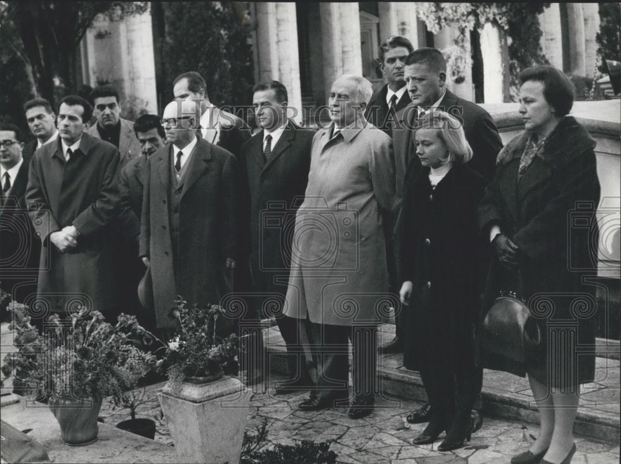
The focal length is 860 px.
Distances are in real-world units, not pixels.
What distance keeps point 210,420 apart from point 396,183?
1983 mm

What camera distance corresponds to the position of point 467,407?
5.04m

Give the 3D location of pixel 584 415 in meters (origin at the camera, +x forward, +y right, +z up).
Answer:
(4.78, 1.52, -1.02)

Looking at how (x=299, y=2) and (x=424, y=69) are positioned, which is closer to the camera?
(x=424, y=69)

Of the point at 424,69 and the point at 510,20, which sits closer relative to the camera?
the point at 424,69

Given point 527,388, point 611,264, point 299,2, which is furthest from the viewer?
point 299,2

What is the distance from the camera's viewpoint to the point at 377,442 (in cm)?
526

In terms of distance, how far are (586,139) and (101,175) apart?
3.85 meters

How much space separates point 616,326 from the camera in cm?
589

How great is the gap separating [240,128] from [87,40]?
35.7 ft

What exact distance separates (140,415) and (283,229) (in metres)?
1.69

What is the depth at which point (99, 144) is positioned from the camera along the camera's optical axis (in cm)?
670

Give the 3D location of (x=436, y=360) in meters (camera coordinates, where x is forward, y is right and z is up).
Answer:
(5.15, 0.76, -0.77)

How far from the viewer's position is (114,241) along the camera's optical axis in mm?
6750

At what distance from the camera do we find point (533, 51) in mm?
5504

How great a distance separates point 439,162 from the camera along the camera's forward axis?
16.6ft

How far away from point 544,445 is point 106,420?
3123 millimetres

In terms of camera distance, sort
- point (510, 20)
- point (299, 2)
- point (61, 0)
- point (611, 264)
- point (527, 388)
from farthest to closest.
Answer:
point (299, 2) → point (61, 0) → point (510, 20) → point (527, 388) → point (611, 264)

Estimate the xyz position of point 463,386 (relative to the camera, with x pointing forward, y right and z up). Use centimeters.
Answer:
(504, 90, -91)

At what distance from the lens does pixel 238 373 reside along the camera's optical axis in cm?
685

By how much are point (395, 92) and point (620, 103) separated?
182 cm

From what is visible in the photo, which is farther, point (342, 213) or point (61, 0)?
point (61, 0)

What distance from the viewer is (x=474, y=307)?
5.04 meters
